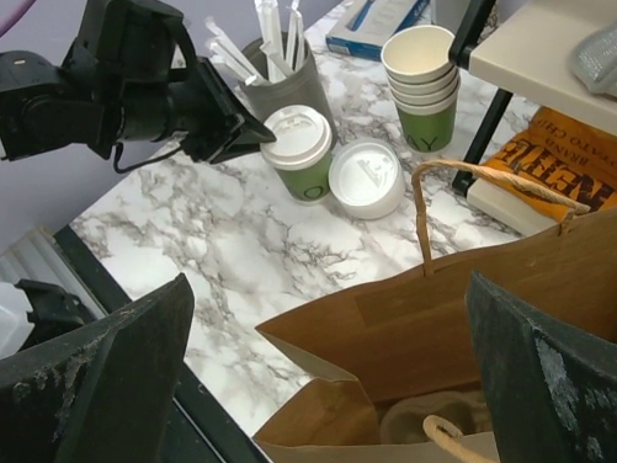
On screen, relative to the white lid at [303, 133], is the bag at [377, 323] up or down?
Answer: down
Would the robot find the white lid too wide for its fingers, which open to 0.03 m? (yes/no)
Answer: yes
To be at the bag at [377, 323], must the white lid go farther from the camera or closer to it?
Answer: closer
